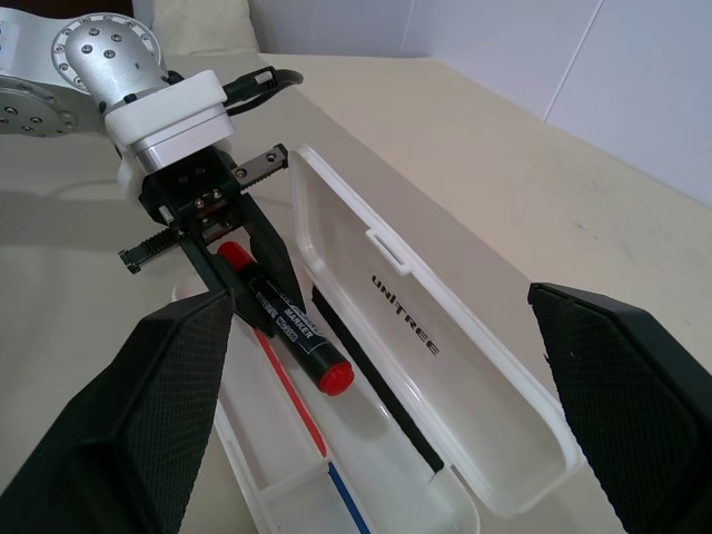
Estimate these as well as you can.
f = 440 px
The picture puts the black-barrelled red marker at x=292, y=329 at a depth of 21.6 cm.
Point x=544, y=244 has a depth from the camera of 42.0 cm.
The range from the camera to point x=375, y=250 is 22.3 cm.
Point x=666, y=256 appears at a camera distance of 44.5 cm.
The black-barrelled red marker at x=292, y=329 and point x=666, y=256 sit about 42.4 cm from each other.
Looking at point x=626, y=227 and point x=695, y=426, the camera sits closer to point x=695, y=426.
